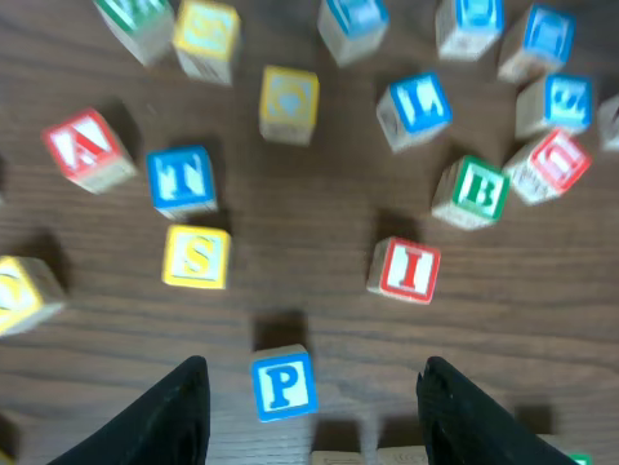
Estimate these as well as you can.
Distance from camera to the surface at (449,87) minus distance to the surface at (212,437): what is it? No need to be exact. How much farther the surface at (449,87) is than the surface at (212,437) from the camera: 0.05 m.
Distance from camera to the surface at (544,243) minus distance to the surface at (392,270): what is it? No need to be exact. How much farther the surface at (544,243) is than the surface at (392,270) from the camera: 0.04 m.
Depth reading at the surface at (155,337)? No need to be exact. Seen from the camera, the surface at (155,337) lies at a depth of 0.23 m.
